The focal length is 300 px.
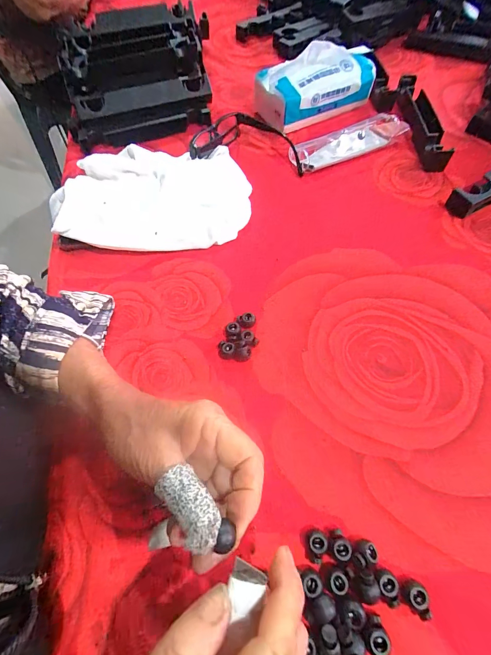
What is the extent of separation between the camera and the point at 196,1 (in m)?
0.693

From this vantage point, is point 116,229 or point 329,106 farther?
point 329,106

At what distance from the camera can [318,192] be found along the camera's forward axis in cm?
38.9

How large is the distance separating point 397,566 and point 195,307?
0.873 feet

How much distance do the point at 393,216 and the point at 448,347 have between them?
17.0 cm

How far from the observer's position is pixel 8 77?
78.8 cm

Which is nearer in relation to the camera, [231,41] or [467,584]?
[467,584]

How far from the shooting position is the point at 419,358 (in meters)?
0.277

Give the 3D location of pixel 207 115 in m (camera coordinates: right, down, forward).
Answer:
(-0.056, -0.317, 0.450)

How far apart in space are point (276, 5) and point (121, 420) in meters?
0.853

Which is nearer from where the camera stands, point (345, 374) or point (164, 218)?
point (345, 374)

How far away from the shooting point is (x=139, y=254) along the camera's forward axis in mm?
350

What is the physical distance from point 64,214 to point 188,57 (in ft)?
1.068

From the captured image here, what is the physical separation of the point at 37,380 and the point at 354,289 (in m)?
0.300

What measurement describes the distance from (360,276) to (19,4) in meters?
0.871

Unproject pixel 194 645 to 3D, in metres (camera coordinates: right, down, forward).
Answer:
(-0.022, 0.137, 0.130)

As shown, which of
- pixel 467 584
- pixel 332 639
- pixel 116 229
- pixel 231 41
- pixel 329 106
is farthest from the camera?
pixel 231 41

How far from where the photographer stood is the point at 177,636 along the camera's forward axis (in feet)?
0.431

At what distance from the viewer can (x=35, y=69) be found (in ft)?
2.432

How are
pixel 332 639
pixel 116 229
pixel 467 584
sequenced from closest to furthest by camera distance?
pixel 332 639 < pixel 467 584 < pixel 116 229

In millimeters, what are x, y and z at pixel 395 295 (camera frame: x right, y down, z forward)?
(153, -32, 307)

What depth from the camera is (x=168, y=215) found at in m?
0.348

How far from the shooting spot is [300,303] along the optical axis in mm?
312
